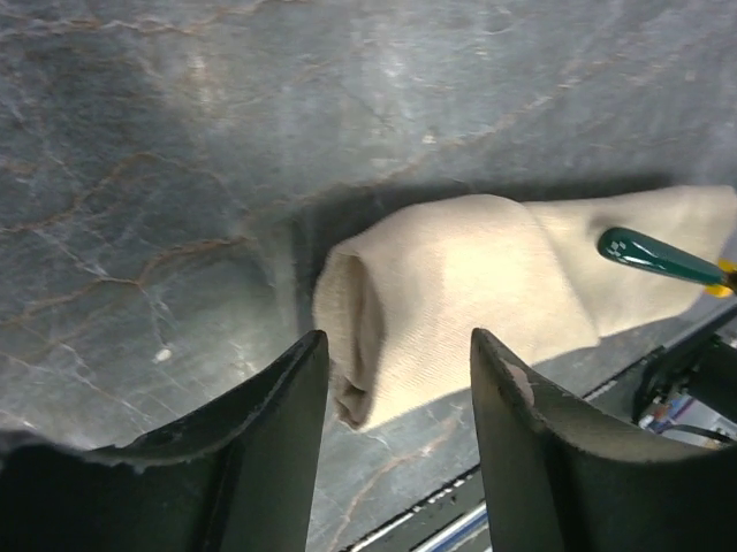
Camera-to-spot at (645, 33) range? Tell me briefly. Roughly 8.0 in.
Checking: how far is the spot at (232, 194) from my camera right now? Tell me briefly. I'd estimate 5.4 in.
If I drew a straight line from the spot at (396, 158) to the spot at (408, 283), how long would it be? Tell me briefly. About 1.6 in.
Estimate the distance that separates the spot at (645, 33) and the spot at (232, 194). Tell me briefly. About 7.4 in apart.
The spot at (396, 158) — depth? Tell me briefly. Somewhere near 6.3 in.
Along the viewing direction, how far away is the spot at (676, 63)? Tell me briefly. Roughly 8.9 in from the viewpoint.
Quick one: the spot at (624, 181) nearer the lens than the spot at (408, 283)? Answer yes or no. no
